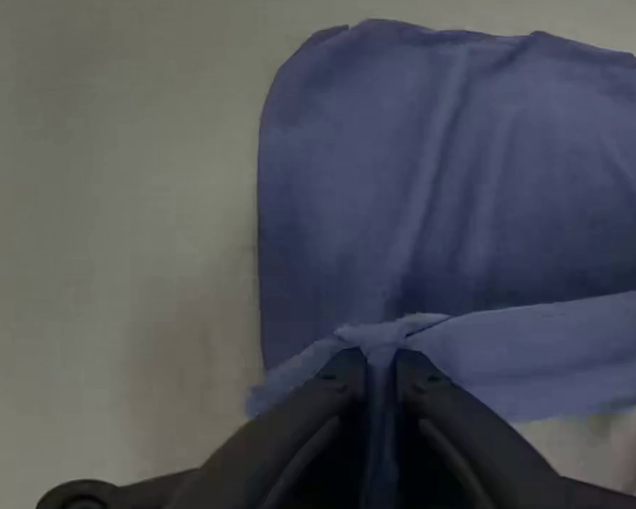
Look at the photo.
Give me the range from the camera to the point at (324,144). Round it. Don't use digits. Twenty-eight centimetres.
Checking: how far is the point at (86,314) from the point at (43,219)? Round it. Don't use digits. Nine centimetres.
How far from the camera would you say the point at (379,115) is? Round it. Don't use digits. Thirty centimetres.
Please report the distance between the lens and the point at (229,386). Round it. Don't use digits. Twenty centimetres.
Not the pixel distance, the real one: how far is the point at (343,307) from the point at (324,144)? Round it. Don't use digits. Twelve centimetres.
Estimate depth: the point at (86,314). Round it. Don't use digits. Twenty-two centimetres.
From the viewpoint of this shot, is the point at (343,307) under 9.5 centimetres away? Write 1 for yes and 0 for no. 0
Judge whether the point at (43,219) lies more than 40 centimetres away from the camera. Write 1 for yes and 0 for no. 0
